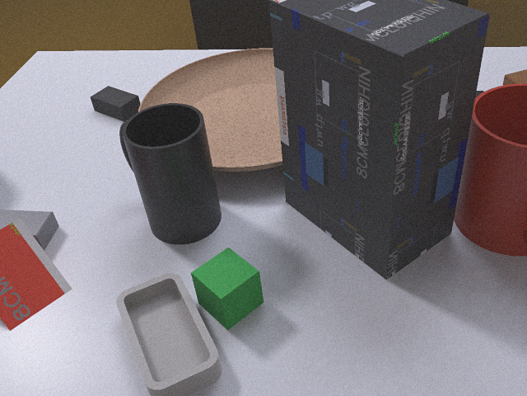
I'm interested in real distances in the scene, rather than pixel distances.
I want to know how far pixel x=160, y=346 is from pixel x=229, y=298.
about 6.2 cm
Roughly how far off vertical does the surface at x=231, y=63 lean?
about 51 degrees
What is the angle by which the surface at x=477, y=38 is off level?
about 90 degrees
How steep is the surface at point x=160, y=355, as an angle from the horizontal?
about 0 degrees
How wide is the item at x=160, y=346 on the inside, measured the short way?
about 4.1 cm
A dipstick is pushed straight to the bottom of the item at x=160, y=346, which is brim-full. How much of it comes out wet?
about 1.4 cm
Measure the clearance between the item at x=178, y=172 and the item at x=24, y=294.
about 8.4 cm
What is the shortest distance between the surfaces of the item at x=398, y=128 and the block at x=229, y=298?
about 8.7 cm
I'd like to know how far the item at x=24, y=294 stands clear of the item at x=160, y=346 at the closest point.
about 5.7 cm
